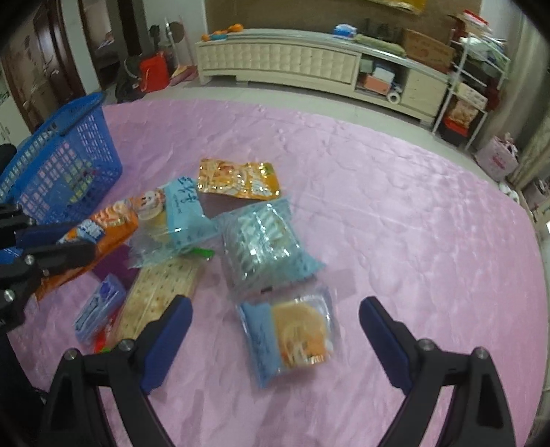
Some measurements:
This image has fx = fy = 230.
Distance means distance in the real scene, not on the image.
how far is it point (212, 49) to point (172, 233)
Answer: 165.9 cm
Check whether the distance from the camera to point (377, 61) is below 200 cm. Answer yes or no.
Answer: Yes
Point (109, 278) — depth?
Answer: 16.3 cm
